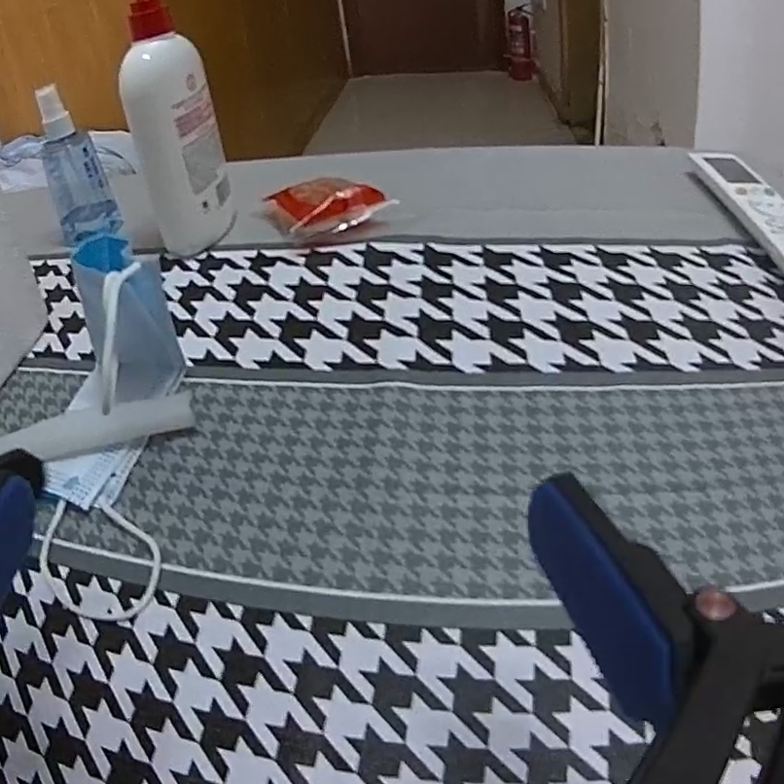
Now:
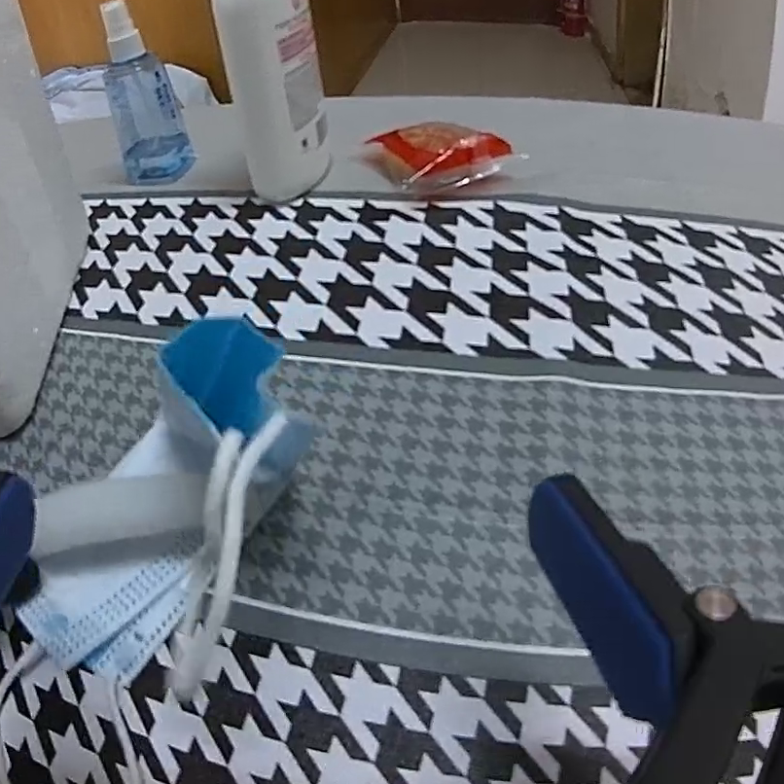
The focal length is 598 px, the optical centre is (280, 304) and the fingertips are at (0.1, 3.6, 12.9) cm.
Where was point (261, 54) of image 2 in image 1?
[161, 131]
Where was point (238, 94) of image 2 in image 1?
[142, 167]
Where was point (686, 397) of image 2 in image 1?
[515, 393]
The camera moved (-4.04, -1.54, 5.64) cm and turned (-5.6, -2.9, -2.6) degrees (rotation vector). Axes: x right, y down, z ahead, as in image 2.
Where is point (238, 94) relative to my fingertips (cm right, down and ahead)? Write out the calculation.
Same point in image 1: (142, 167)
Lens distortion: too large to triangulate
Estimated depth ≈ 30.8 cm
Right of the camera ≈ -2.2 cm
Down from the camera ≈ -11.3 cm
From the fingertips = (right, down, depth) - fingertips = (-2.2, -11.3, 30.8) - (0.1, 3.6, 12.9) = (-2.3, -14.9, 17.9) cm
Between the fingers? no
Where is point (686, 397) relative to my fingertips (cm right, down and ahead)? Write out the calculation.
Same point in image 1: (515, 393)
Lens distortion: too large to triangulate
Estimated depth ≈ 18.6 cm
Right of the camera ≈ 15.4 cm
Down from the camera ≈ 3.5 cm
From the fingertips = (right, down, depth) - fingertips = (15.4, 3.5, 18.6) - (0.1, 3.6, 12.9) = (15.3, -0.1, 5.7) cm
Between the fingers? no
